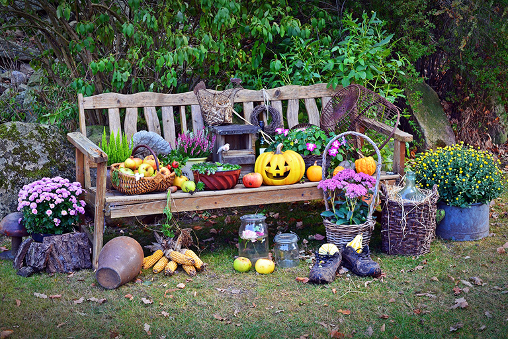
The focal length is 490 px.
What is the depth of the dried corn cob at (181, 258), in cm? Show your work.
Edge pixels: (168, 253), (194, 264)
Actual span ≈ 22.3 cm
Span in pixels = √((194 - 168)² + (264 - 253)²) = 28 px
Depth = focal length × actual span / span in pixels = 490 × 22.3 / 28 = 390.2 cm
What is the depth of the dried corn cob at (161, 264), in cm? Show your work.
Edge pixels: (167, 257), (153, 273)
Actual span ≈ 16.3 cm
Span in pixels = √((167 - 153)² + (273 - 257)²) = 21 px
Depth = focal length × actual span / span in pixels = 490 × 16.3 / 21 = 380.3 cm
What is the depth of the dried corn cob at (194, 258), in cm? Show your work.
Edge pixels: (185, 249), (203, 269)
Actual span ≈ 21.4 cm
Span in pixels = √((203 - 185)² + (269 - 249)²) = 27 px
Depth = focal length × actual span / span in pixels = 490 × 21.4 / 27 = 388.4 cm
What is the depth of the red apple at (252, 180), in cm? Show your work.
Edge pixels: (241, 180), (262, 180)
Actual span ≈ 17.5 cm
Span in pixels = 262 - 241 = 21 px
Depth = focal length × actual span / span in pixels = 490 × 17.5 / 21 = 408.3 cm
